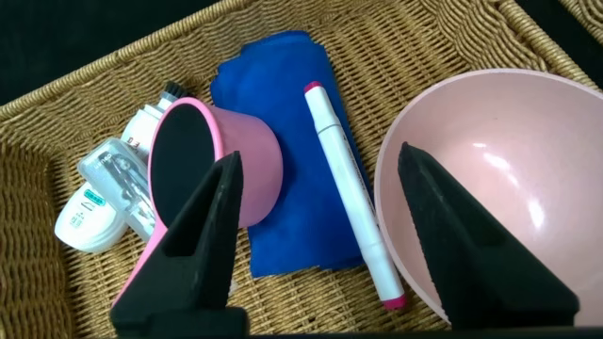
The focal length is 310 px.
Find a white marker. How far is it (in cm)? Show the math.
Position in the image: (332, 136)
Edges: (312, 82), (396, 307)
Span in the image = √((396 - 312)² + (307 - 82)²) = 240 px
True span ≈ 15.2 cm
Distance from the camera = focal length × true span / span in the image = 310 × 15.2 / 240 = 19.6 cm
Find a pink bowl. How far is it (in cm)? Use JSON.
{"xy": [505, 122], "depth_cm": 19.8}
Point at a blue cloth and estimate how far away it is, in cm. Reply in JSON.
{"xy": [302, 238], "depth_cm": 19.5}
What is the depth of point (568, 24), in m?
0.261
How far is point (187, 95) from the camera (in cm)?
25.3
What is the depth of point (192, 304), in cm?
6.7
